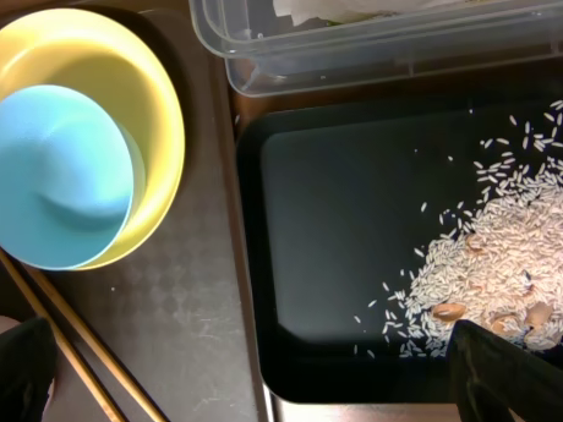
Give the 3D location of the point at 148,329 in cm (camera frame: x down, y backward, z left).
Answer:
(9.3, -30.2, 10.4)

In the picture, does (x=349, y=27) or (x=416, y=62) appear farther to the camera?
(x=416, y=62)

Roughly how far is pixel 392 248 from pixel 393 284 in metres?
0.025

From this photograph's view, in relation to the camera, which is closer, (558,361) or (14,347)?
(14,347)

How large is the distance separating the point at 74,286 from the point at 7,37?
0.193 metres

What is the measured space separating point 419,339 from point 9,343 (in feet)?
0.875

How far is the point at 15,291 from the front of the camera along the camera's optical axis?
30.8cm

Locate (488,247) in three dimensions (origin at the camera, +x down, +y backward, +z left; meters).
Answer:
(0.024, -0.273, -0.136)

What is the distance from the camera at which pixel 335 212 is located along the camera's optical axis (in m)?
0.280

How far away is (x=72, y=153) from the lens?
0.942ft

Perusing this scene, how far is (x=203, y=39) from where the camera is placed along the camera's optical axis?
181mm

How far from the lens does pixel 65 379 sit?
314mm

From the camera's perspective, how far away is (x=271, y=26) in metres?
0.262

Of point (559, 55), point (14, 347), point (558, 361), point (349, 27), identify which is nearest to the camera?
point (14, 347)

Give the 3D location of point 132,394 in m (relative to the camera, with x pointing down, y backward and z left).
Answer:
(0.147, -0.307, 0.119)

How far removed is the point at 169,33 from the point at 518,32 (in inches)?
8.81

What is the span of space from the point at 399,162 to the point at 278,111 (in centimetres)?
8.8

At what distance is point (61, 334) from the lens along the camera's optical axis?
1.011 ft

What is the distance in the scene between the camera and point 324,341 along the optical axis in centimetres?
29.2

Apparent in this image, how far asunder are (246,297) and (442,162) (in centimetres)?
16.4

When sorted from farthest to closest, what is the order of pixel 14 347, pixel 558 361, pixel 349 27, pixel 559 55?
pixel 558 361 → pixel 559 55 → pixel 349 27 → pixel 14 347

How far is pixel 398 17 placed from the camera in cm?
21.1

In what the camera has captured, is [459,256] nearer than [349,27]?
No
